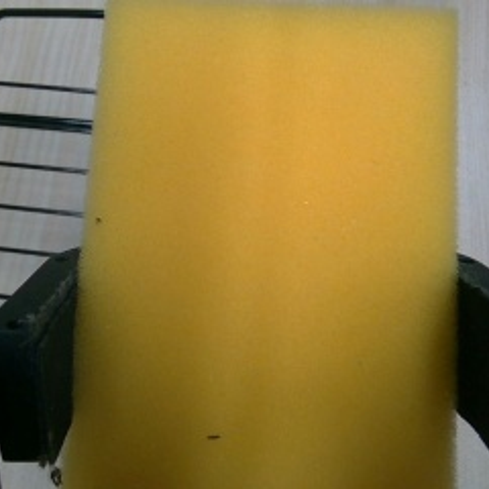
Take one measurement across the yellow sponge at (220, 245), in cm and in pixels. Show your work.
Physical size ≈ 6.7 cm
Endpoints: (84, 243), (455, 250)
Apparent size = √((455 − 84)² + (250 − 243)²) = 371 px
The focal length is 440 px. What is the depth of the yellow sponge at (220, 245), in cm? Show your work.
Depth = focal length × physical size / apparent size = 440 × 6.7 / 371 = 7.9 cm
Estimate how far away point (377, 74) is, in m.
0.078
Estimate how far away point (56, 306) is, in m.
0.074
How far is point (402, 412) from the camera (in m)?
0.076
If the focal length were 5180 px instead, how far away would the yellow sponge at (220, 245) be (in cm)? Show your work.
Depth = focal length × physical size / apparent size = 5180 × 6.7 / 371 = 93.5 cm
